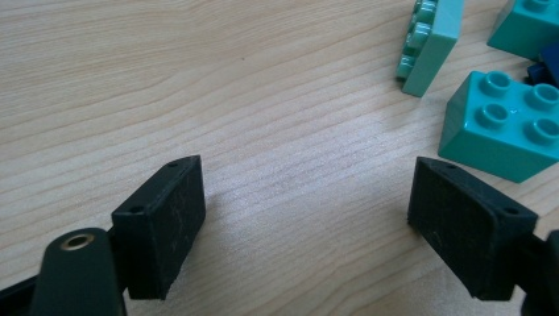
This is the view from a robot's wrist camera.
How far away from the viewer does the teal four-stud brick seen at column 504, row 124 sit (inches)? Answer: 3.9
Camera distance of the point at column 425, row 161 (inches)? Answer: 3.3
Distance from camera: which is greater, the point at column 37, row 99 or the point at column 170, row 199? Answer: point at column 37, row 99
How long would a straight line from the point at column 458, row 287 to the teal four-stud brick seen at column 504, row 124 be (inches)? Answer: 2.3
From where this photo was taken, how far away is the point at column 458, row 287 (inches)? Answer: 3.6
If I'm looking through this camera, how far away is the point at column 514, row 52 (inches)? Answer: 5.7
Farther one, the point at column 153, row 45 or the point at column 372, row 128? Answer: point at column 153, row 45
